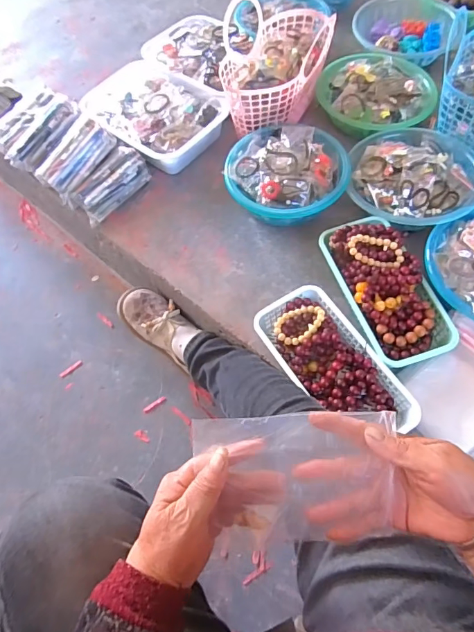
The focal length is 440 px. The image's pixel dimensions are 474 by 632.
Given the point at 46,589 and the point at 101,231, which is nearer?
the point at 46,589

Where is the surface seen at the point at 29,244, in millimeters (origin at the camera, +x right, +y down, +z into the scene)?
(-504, -174, 1075)

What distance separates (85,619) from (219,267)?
1.900ft

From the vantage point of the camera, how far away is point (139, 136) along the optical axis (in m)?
0.891

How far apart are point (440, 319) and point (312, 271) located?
0.735 feet

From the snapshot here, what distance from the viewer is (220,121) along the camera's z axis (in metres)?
0.902

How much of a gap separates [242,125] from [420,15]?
0.642 metres

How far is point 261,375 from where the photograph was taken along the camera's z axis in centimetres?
64.8

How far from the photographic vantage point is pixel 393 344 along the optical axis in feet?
2.227

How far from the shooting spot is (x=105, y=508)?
0.411m

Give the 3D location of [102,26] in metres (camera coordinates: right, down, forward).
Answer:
(-0.354, -0.763, 1.168)

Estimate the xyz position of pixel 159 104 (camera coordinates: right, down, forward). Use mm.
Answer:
(-160, -437, 918)

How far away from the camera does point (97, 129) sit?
844 millimetres

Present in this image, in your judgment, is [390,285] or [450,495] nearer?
[450,495]

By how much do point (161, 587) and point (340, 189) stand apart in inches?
26.51

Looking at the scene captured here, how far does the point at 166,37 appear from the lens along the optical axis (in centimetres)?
102.4

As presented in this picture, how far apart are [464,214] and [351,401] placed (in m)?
0.380

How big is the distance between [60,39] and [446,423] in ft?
4.152

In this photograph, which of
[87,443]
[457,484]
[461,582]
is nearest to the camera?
[457,484]

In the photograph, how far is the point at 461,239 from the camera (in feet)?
2.336

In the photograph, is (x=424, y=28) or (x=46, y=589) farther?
(x=424, y=28)

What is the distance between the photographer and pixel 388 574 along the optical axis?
0.420m

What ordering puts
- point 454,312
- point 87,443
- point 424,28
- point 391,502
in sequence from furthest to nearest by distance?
point 424,28, point 87,443, point 454,312, point 391,502
